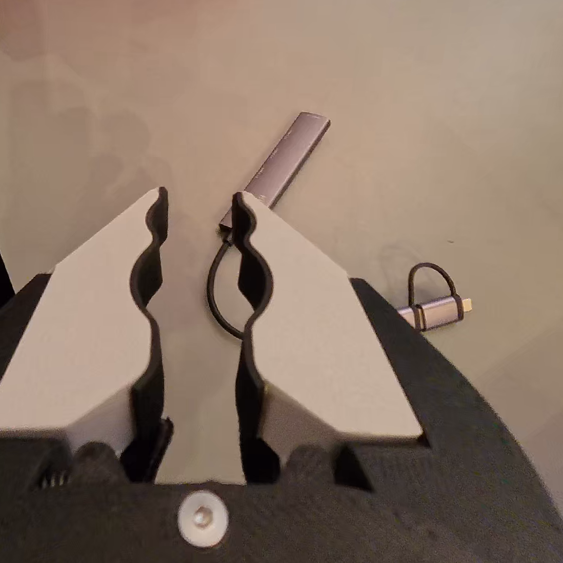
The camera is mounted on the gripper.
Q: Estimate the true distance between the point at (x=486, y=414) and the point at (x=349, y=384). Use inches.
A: Roughly 0.8 inches.
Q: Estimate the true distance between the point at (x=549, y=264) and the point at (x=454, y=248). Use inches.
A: Roughly 2.4 inches.
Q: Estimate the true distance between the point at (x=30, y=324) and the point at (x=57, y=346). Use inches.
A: Roughly 0.4 inches.
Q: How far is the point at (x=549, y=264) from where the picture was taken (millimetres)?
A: Roughly 297 millimetres.
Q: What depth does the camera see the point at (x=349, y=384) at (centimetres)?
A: Roughly 7.7 centimetres.
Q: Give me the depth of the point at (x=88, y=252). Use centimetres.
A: Roughly 9.3 centimetres.
